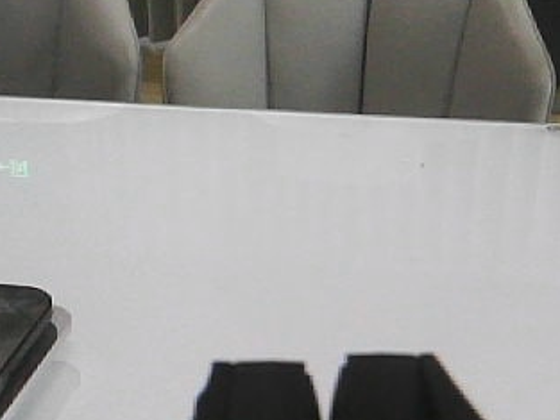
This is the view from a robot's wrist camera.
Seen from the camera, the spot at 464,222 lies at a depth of 26 inches.
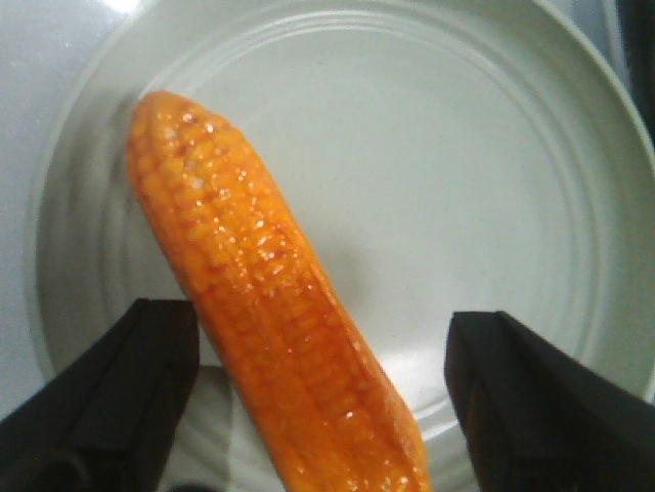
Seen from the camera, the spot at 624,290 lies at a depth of 7 inches.
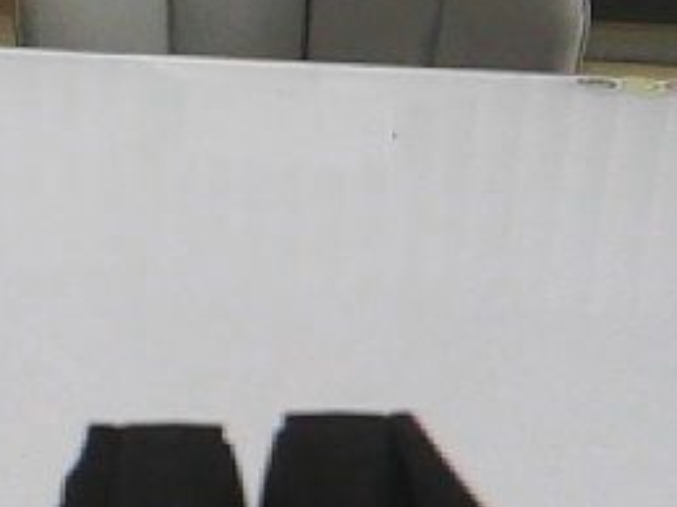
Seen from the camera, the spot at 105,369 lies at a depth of 20 inches.
